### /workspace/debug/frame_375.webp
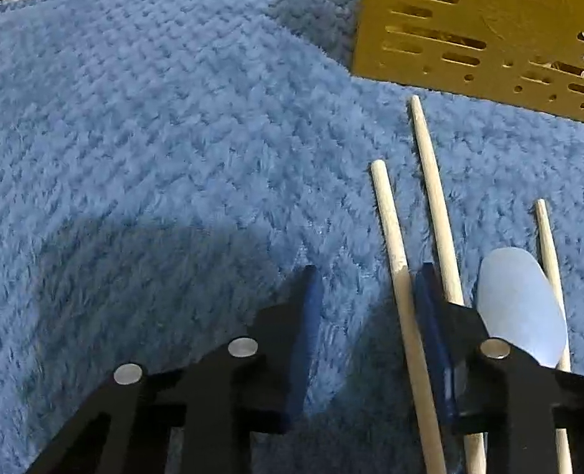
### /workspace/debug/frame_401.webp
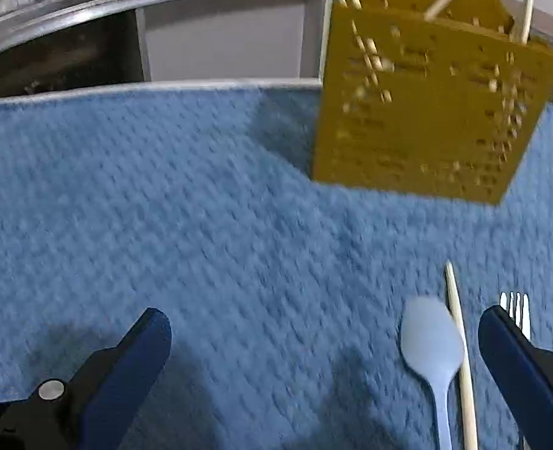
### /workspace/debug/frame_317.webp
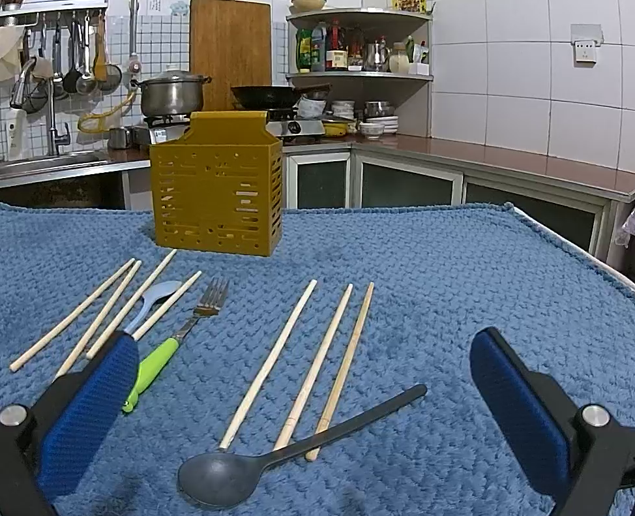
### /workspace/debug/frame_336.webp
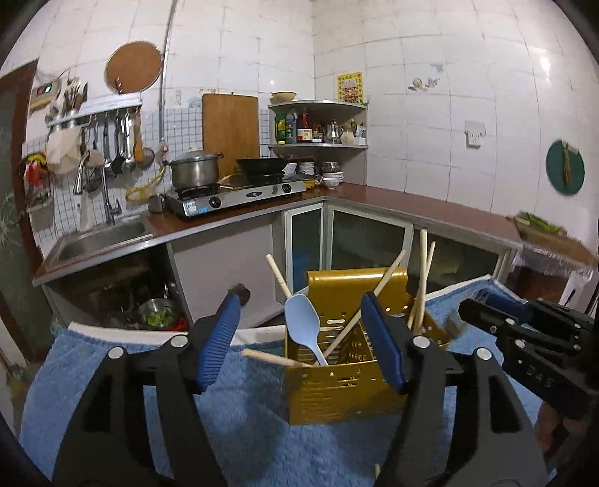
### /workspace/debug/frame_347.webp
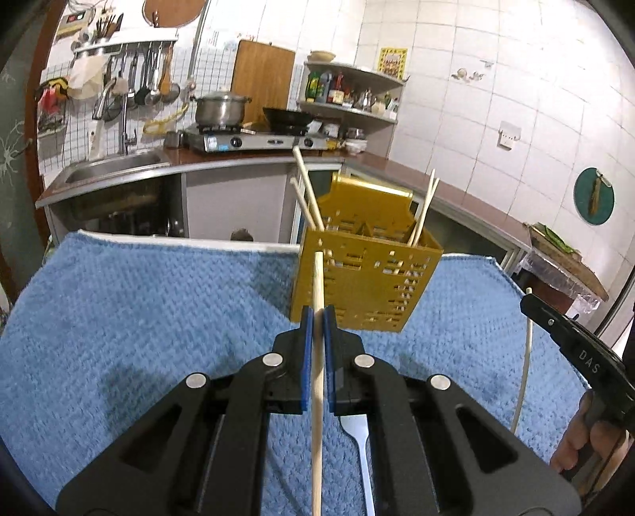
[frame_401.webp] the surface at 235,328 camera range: 18.8 centimetres.
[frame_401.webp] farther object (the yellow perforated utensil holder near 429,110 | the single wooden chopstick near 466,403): The yellow perforated utensil holder.
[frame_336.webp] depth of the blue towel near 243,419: 20.8 centimetres.
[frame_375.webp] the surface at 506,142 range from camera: 16.0 centimetres.
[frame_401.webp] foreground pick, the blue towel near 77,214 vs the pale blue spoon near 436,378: The pale blue spoon.
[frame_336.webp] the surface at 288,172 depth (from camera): 164.7 centimetres.
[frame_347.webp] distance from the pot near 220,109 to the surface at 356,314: 105.6 centimetres.
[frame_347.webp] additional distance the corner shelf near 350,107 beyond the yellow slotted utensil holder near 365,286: 121.5 centimetres.
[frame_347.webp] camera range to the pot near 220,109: 89.9 centimetres.
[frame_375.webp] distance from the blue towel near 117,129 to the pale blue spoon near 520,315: 18.8 centimetres.
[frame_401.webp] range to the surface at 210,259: 21.8 centimetres.
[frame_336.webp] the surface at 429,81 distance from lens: 111.1 centimetres.
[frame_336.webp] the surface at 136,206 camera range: 107.3 centimetres.
